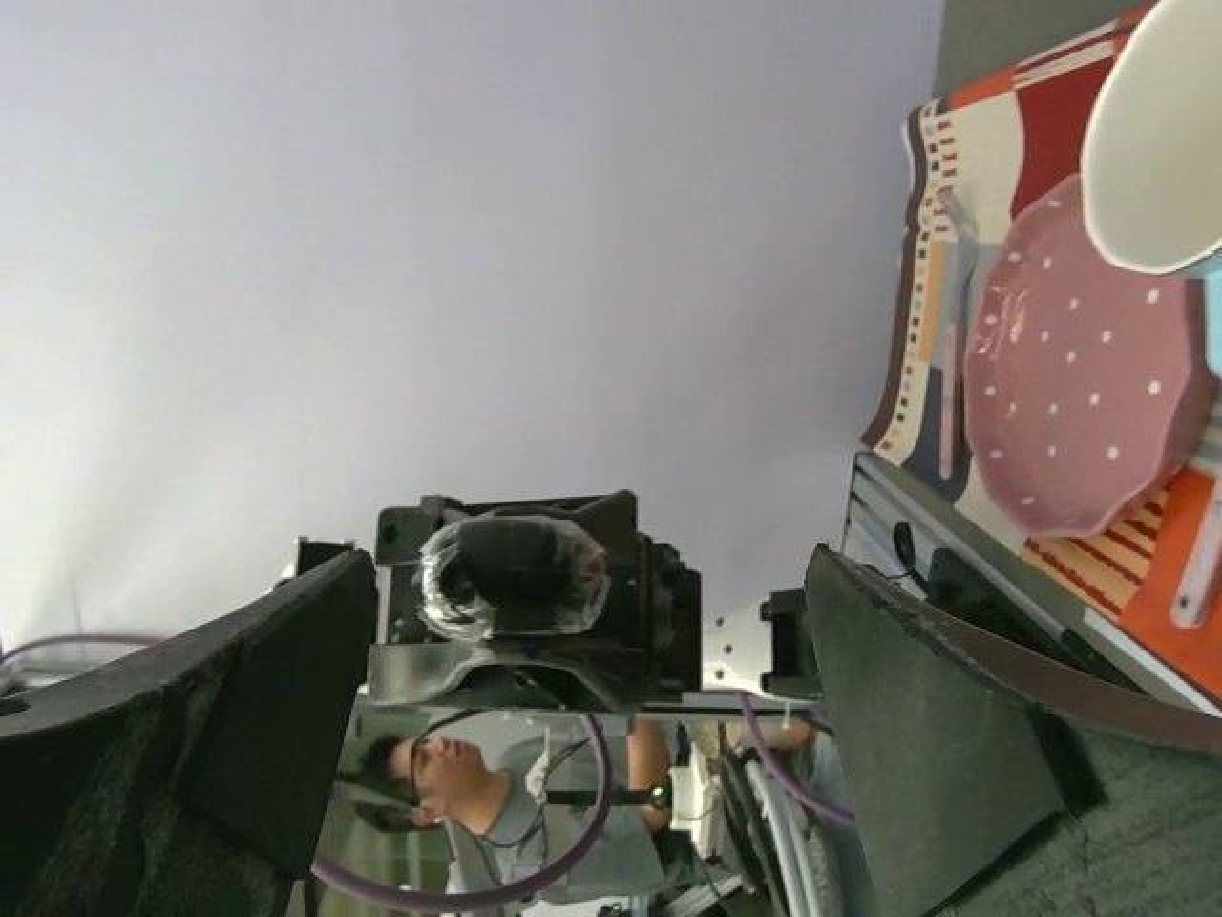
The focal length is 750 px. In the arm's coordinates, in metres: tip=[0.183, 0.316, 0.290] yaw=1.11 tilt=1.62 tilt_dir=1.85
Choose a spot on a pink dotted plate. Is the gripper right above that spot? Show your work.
Pink dotted plate: at (1089, 381)
Spot straight below the gripper: (592, 566)
Gap right in the image ≈ 0.074 m
Gap up in the image ≈ 0.248 m
Image right, in the arm's axes = (cos(yaw), sin(yaw)) = (cos(1.11), sin(1.11)) = (0.445, 0.896)
Image up, in the arm's axes = (-sin(yaw), cos(yaw)) = (-0.896, 0.445)
Move = gap right × image right + gap up × image up = 0.074 × (0.445, 0.896) + 0.248 × (-0.896, 0.445) = (-0.189, 0.177) m
Target = tip + move = (0.183, 0.316) + (-0.189, 0.177) = (-0.006, 0.493) m
Distance to move = √((-0.189)² + 0.177²) = 0.259 m
Lined up (within 0.02 m)? 0.259 ≥ 0.02, so no
